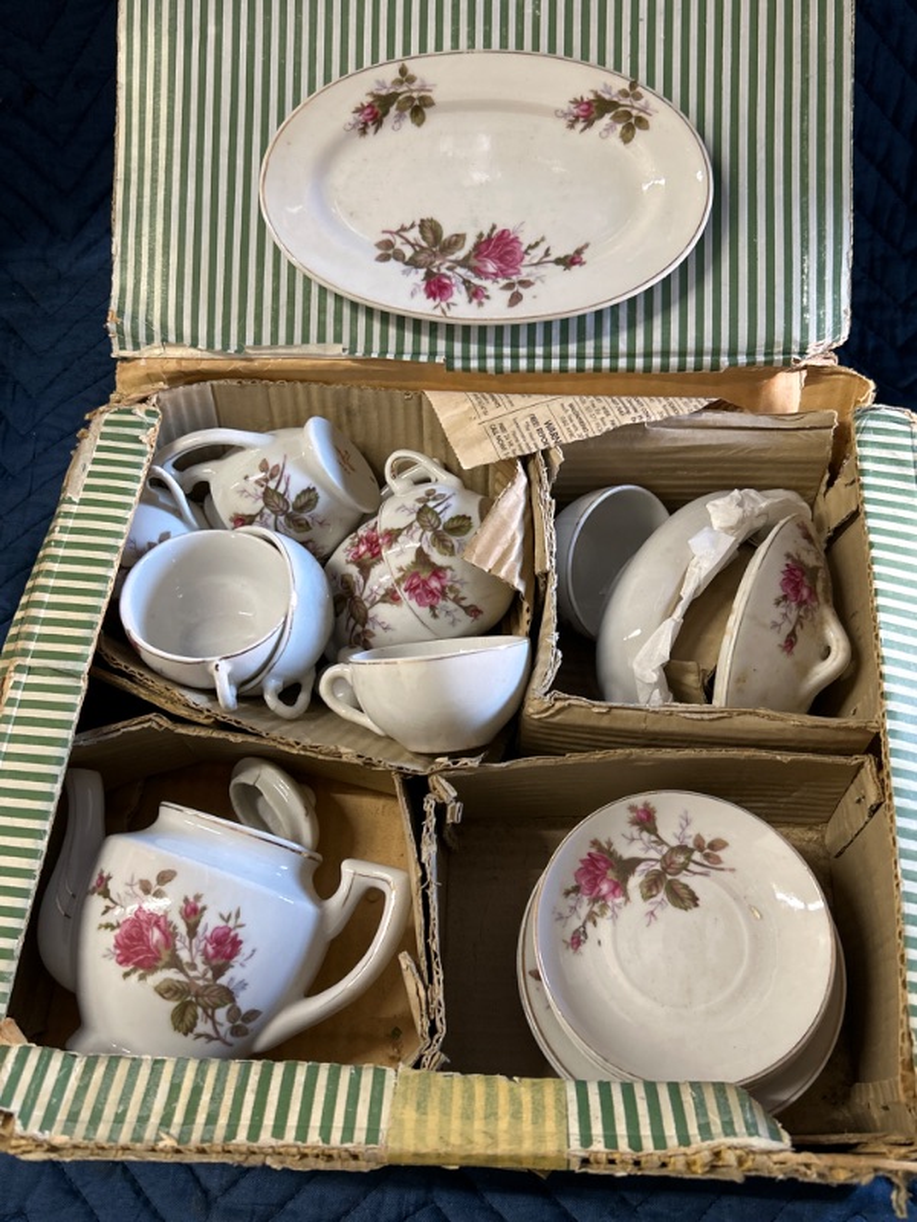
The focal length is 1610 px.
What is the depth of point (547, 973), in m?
0.538
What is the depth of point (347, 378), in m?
0.615
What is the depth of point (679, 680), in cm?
55.8
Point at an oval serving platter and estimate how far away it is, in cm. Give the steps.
Position in the image: (486, 188)
Endpoints: (260, 185), (709, 188)
Span in pixels = sqrt((709 - 260)**2 + (188 - 185)**2) = 449 px
Real span ~ 16.9 cm
Depth = focal length * real span / span in pixels = 1610 * 16.9 / 449 = 60.6 cm
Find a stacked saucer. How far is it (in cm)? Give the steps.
Position in the image: (680, 950)
Endpoints: (537, 886), (839, 1021)
Span in pixels = sqrt((839 - 537)**2 + (1021 - 886)**2) = 331 px
Real span ~ 11.2 cm
Depth = focal length * real span / span in pixels = 1610 * 11.2 / 331 = 54.5 cm
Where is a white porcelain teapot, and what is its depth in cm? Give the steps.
Position in the image: (200, 931)
Endpoints: (38, 915), (393, 952)
Span in pixels = sqrt((393 - 38)**2 + (952 - 915)**2) = 357 px
Real span ~ 11.4 cm
Depth = focal length * real span / span in pixels = 1610 * 11.4 / 357 = 51.4 cm
